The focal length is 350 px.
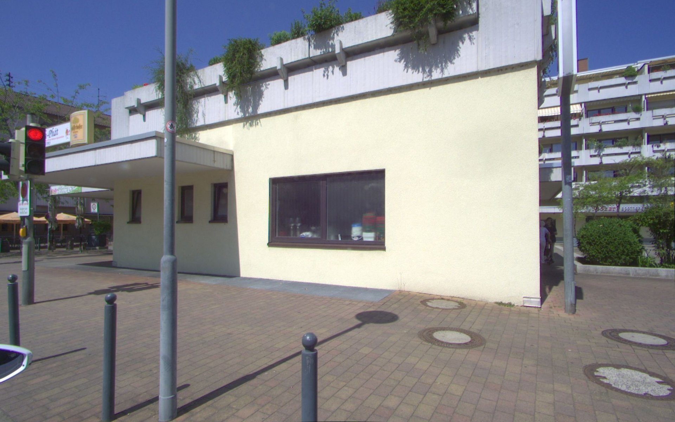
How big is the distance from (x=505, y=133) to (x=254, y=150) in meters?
5.60

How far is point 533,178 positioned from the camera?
5.68 meters

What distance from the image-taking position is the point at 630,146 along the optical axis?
98.1 feet

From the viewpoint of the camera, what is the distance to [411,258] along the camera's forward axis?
6.59 metres

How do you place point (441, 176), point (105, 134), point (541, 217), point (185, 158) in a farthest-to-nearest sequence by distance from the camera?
point (105, 134)
point (185, 158)
point (441, 176)
point (541, 217)

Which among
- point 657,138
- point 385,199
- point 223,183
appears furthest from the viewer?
point 657,138

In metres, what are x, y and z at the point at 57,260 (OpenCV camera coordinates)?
(-10.28, 1.52, 12.65)

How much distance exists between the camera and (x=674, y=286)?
26.5 ft

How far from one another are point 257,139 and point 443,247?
16.5 ft

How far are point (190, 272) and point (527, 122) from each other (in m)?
8.56

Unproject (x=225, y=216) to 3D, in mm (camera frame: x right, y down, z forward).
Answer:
(-2943, -15, 9033)

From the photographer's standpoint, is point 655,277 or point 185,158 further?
point 655,277

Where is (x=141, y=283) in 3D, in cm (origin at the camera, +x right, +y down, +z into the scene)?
(-439, 142, 772)

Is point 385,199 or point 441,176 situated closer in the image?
point 441,176

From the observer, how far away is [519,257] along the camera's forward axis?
18.9ft

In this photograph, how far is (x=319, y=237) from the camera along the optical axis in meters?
8.00

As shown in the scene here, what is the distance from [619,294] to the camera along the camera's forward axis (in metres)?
6.90

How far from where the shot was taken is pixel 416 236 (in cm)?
657

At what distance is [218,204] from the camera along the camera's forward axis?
363 inches

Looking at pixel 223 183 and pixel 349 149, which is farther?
pixel 223 183

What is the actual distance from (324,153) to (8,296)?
6.63m

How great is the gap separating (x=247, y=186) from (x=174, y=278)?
2.77 meters

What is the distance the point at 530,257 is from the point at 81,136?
33.1 ft
